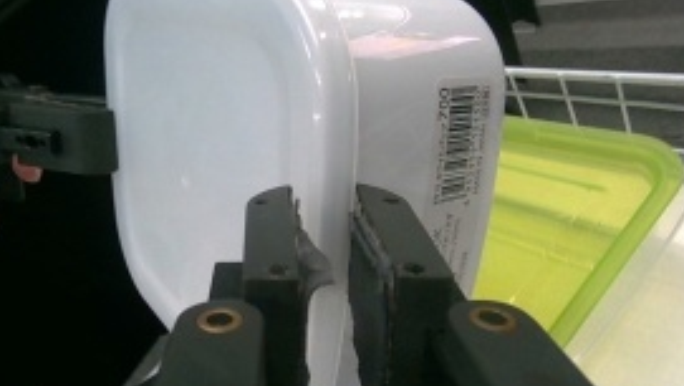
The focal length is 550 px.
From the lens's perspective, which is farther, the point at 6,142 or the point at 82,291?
the point at 82,291

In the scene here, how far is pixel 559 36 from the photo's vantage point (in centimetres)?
197.3

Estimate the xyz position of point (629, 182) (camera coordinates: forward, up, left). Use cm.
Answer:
(23.7, 0.4, -11.5)

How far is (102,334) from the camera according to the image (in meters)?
1.23

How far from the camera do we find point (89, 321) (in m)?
1.19

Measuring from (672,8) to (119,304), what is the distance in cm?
180.9

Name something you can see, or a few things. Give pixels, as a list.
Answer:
- barcode label (458, 147)

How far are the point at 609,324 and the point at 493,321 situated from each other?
17.8cm

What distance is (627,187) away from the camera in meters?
0.24

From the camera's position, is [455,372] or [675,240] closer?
[455,372]

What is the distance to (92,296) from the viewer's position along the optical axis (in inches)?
46.16

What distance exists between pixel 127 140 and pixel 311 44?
121 mm

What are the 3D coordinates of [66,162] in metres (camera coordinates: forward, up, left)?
(0.189, 0.011, 0.100)

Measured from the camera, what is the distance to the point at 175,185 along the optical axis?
0.18 meters

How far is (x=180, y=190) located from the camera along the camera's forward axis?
0.574 ft

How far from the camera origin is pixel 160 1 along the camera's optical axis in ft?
0.52

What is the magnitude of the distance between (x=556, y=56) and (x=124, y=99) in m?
1.91
